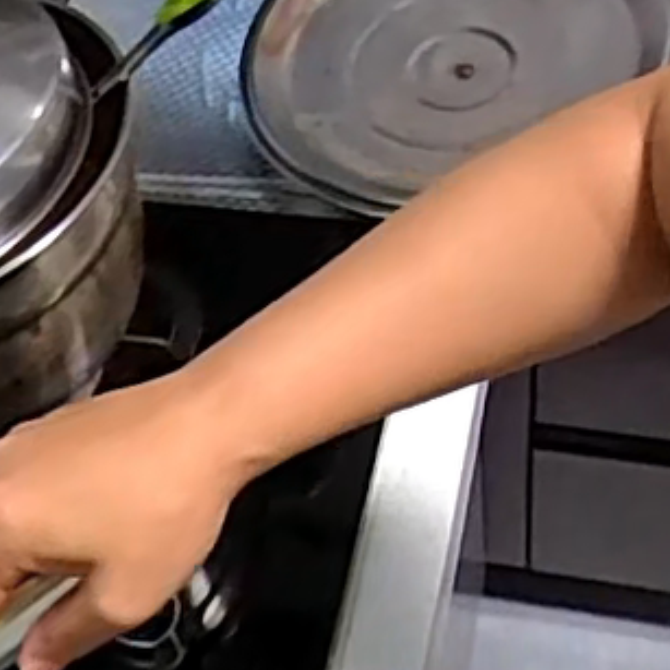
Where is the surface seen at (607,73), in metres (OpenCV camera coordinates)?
(0.238, -0.228, 1.053)

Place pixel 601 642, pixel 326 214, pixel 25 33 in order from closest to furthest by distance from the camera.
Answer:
pixel 25 33, pixel 326 214, pixel 601 642

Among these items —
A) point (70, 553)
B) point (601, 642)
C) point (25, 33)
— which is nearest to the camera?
point (70, 553)

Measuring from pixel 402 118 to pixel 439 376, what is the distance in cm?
64.1

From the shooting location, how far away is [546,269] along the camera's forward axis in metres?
0.46

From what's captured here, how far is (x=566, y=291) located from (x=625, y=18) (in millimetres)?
656

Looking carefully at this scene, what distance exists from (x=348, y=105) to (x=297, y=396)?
0.67 metres

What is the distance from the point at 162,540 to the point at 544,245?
17.6 cm

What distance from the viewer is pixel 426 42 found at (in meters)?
1.12

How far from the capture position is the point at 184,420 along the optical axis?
455 millimetres

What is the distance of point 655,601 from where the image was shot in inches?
68.82

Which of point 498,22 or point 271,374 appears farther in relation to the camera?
point 498,22

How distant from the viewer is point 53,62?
2.560ft

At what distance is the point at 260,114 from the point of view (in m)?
1.06

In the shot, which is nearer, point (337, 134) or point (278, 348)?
point (278, 348)

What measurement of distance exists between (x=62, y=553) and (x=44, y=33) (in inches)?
17.16

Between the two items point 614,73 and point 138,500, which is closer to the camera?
point 138,500

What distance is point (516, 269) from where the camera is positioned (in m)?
0.47

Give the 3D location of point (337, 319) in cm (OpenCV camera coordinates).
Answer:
(0.1, -0.6, 47.3)

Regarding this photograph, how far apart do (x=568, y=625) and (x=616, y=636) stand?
0.07 metres

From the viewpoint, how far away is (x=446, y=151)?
1047mm

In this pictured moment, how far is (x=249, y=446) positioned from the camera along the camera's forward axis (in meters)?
0.45

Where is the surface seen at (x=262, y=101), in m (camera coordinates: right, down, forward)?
(-0.062, -0.202, 1.066)
